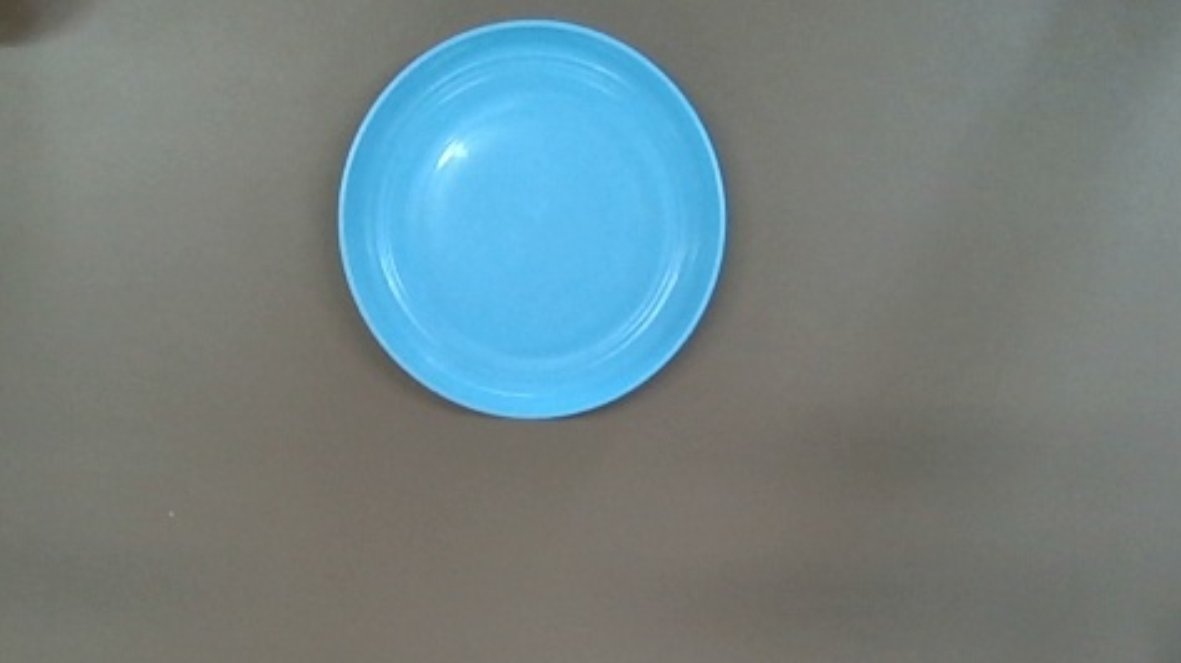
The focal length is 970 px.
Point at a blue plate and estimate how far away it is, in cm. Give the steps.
Location: (531, 185)
Endpoints: (531, 23), (531, 417)
Apparent span = 417 - 23 = 394 px
Physical span ~ 20.0 cm
Depth = focal length * physical span / apparent span = 970 * 20.0 / 394 = 49.2 cm
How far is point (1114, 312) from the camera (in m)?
0.520
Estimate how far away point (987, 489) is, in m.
0.548
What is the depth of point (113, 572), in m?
0.577
